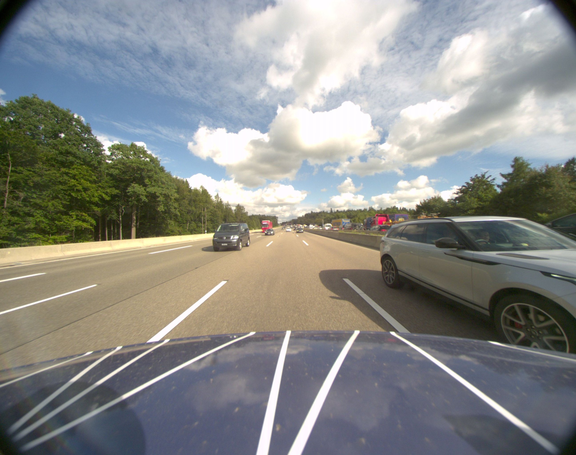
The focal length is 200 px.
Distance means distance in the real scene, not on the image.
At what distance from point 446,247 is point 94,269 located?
13.2m

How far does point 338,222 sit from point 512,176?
4057 centimetres

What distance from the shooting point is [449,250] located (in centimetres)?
424

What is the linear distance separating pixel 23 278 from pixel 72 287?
148 inches

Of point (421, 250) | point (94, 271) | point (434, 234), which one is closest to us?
point (421, 250)

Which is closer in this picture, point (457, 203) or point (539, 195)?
point (539, 195)

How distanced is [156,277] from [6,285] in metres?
4.74

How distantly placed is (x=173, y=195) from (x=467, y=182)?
62.7m

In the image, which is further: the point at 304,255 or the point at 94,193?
the point at 94,193

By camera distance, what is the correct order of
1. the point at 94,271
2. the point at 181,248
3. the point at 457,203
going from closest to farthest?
the point at 94,271, the point at 181,248, the point at 457,203

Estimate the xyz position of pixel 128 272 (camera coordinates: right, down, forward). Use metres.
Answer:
(-6.73, 1.77, 8.49)

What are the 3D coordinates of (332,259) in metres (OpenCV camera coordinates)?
(2.21, 1.50, 10.22)

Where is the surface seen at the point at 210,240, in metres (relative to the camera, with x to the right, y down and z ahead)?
(-11.01, 1.57, 28.35)

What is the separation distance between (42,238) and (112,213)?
16427 mm

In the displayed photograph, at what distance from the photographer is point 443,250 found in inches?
165

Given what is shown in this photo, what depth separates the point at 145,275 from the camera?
25.2 ft

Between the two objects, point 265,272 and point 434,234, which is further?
point 265,272

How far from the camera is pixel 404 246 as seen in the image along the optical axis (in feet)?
15.8

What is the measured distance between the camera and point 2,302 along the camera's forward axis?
505 cm

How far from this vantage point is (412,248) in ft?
14.9

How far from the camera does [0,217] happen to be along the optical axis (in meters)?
26.2

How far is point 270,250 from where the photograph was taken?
14.9 metres

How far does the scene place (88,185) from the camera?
33767 mm
